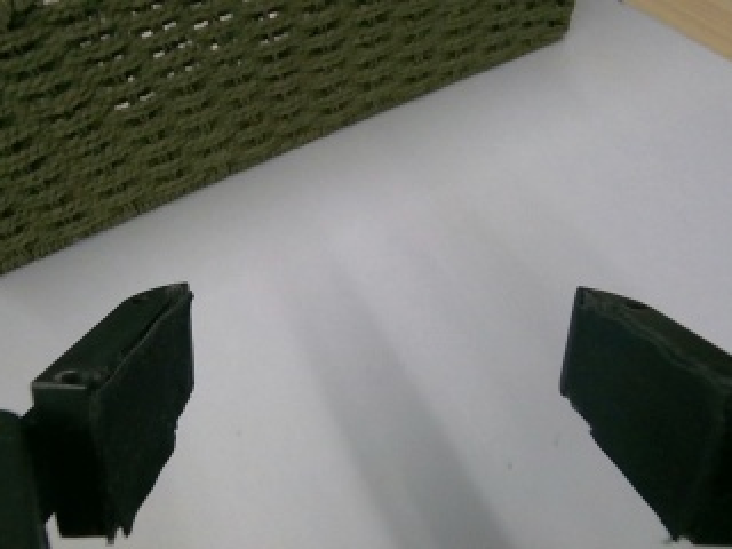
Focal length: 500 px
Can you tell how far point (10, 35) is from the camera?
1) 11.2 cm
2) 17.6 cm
2
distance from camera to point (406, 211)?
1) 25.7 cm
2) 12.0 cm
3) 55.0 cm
1
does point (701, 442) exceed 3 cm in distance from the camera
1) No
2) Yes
2
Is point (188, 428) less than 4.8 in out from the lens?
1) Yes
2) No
2
